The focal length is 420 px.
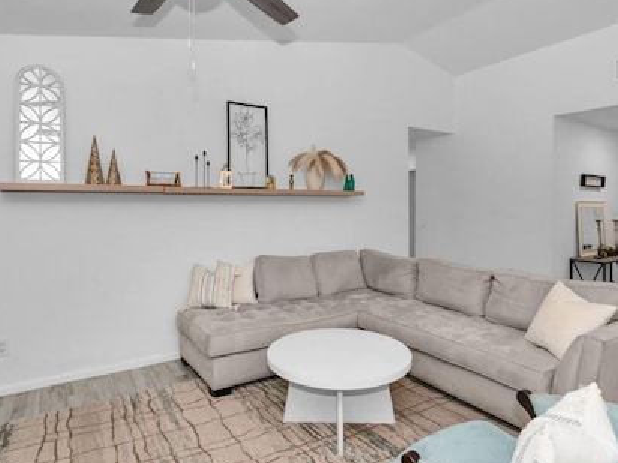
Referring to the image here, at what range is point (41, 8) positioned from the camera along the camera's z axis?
8.67ft

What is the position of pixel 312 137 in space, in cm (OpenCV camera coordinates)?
(4, -97, 423)

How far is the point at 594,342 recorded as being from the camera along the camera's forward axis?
82.5 inches

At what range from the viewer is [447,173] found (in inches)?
218

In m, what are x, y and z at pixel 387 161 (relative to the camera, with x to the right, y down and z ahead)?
(0.89, -0.80, 4.70)

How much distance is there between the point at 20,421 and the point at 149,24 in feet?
9.34

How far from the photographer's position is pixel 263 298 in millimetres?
3596

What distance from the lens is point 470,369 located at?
2.56 metres

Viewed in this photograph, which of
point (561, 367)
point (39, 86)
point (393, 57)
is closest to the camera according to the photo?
point (561, 367)

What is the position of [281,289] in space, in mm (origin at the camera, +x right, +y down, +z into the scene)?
(-246, 512, 3660)

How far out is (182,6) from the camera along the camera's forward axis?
2975 millimetres

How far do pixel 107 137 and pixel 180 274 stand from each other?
1.25 metres

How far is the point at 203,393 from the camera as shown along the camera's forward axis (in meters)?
2.92

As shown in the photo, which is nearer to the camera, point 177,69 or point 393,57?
point 177,69

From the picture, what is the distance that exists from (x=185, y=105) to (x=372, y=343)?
2.48 metres

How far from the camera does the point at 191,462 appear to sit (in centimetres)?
214

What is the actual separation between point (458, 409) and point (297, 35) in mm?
3338

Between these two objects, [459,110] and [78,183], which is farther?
[459,110]

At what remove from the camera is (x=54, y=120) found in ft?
9.95

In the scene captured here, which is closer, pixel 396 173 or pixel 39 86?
pixel 39 86

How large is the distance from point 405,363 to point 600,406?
1.20m

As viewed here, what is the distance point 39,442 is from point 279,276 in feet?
6.59

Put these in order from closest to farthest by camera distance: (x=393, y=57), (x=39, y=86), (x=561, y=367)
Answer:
(x=561, y=367), (x=39, y=86), (x=393, y=57)
